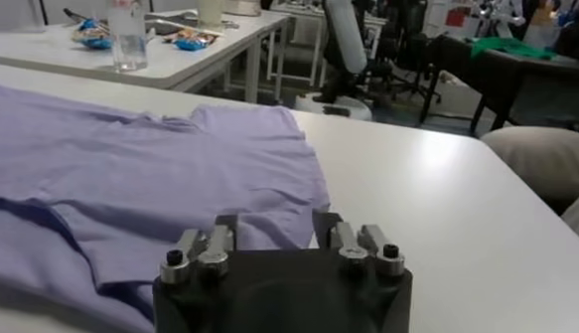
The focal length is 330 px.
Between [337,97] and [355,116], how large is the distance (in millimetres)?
263

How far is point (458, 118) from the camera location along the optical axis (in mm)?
3269

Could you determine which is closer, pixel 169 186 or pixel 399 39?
pixel 169 186

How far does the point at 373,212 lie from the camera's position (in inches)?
13.12

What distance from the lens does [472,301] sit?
0.25 m

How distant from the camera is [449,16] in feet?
15.03

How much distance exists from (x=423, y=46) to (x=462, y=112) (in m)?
0.79

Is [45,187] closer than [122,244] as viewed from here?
No

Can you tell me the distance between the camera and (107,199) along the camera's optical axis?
30.4 cm

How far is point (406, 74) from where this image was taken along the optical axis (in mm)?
3991

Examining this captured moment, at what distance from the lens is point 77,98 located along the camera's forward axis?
0.52m

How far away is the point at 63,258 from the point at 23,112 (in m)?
0.32

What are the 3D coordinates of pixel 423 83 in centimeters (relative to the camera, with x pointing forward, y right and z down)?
(387.2, 156.6, -97.3)

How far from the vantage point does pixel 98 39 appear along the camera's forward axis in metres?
0.84

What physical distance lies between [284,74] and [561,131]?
315.9cm

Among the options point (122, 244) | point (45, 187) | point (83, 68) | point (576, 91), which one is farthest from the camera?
point (576, 91)

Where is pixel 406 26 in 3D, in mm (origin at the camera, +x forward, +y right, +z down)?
(3484, 1232, -1471)

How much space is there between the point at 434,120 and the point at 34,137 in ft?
10.80

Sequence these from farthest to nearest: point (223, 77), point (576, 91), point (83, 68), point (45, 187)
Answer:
point (223, 77) → point (576, 91) → point (83, 68) → point (45, 187)

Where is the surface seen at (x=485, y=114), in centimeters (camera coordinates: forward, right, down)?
(348.0, 205.6, -54.2)

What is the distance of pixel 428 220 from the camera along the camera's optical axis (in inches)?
13.03

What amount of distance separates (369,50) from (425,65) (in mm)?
663
